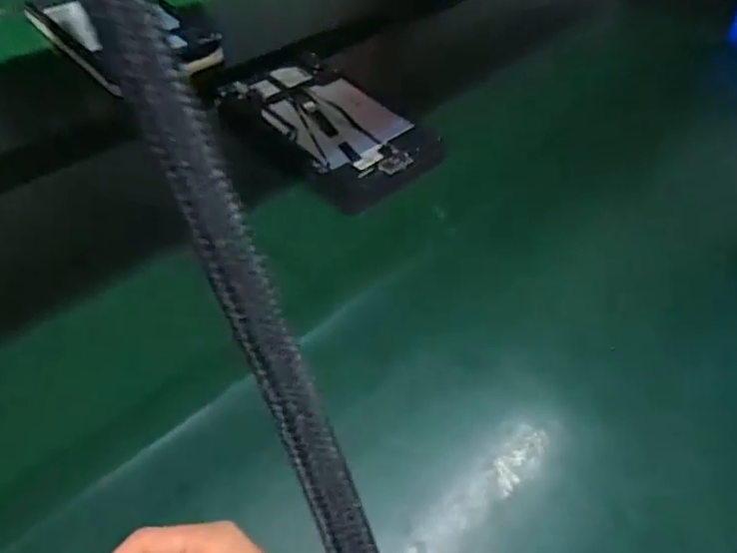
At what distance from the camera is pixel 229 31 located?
97.6 cm

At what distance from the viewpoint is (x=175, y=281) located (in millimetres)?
581

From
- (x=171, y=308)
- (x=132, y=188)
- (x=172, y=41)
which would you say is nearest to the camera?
(x=171, y=308)

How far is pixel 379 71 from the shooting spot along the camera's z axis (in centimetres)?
104.6

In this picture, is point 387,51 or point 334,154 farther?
point 387,51

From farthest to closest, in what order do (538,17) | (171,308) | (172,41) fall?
(538,17)
(172,41)
(171,308)

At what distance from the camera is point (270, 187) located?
0.650 m

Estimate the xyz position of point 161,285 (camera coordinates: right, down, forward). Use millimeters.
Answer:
(-193, 9, 567)

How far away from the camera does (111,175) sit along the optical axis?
0.692 meters

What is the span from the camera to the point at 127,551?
342 millimetres

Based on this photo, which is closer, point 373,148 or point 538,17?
point 373,148

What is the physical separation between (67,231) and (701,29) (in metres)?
1.000

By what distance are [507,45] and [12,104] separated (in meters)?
0.743

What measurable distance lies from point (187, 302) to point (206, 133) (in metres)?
0.237

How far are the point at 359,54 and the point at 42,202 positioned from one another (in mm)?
591

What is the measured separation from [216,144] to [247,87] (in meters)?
0.086

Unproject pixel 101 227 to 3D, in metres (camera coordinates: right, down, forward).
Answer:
(-0.303, -0.056, 0.690)

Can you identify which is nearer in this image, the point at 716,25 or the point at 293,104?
the point at 293,104

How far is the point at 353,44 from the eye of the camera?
40.15 inches

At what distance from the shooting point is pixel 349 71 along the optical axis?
1043 mm

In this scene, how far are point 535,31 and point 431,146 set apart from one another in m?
0.427

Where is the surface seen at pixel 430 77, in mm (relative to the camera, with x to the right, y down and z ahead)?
(108, -345, 1052)

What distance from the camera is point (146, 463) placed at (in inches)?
18.81
